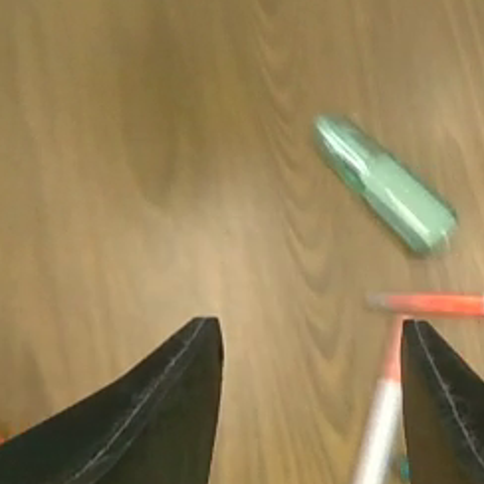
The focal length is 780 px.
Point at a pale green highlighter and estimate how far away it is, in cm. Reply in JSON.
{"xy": [409, 207], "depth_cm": 36.3}
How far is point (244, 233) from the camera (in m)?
0.372
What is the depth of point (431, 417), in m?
0.098
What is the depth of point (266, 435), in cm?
34.5
